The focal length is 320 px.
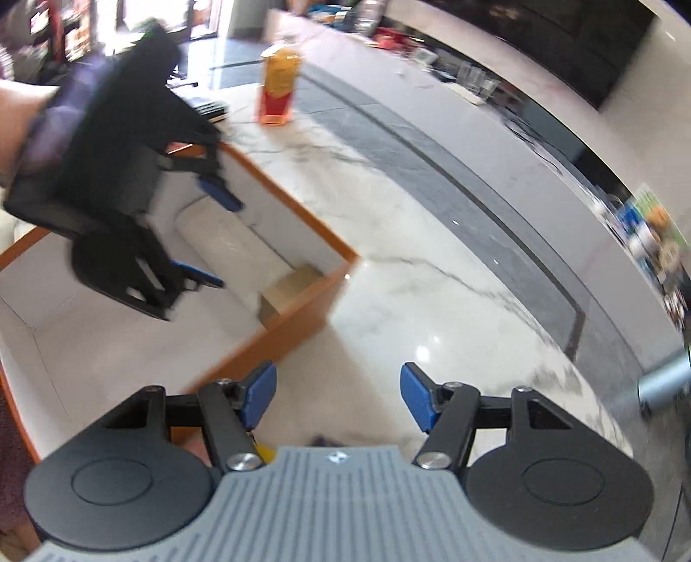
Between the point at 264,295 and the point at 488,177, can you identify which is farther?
the point at 488,177

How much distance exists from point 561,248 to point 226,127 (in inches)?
61.16

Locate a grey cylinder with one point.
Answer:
(665,381)

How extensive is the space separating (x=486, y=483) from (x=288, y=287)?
26.2 centimetres

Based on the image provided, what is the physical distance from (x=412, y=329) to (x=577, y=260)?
4.719 feet

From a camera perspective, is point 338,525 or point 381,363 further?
point 381,363

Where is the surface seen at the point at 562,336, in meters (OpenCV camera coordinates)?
(0.890, 0.179, 1.073)

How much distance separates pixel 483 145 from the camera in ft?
4.537

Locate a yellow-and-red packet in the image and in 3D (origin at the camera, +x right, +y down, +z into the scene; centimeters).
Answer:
(278, 87), at (-10.8, -35.1, 46.8)

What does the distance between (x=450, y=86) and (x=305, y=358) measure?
5.390ft

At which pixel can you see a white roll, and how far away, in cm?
[233,246], 33.3 cm

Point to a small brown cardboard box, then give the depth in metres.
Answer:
(289,289), 0.293 metres

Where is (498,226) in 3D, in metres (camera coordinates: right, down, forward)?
(0.704, -0.294, 1.314)

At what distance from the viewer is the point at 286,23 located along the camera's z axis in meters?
1.713

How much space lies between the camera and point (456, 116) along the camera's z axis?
1398 millimetres

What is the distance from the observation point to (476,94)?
54.90 inches

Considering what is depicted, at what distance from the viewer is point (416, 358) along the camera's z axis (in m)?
0.363

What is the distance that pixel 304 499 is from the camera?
44 millimetres

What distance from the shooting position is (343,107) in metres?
1.534

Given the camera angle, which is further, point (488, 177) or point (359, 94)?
point (359, 94)

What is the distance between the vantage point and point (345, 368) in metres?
0.332
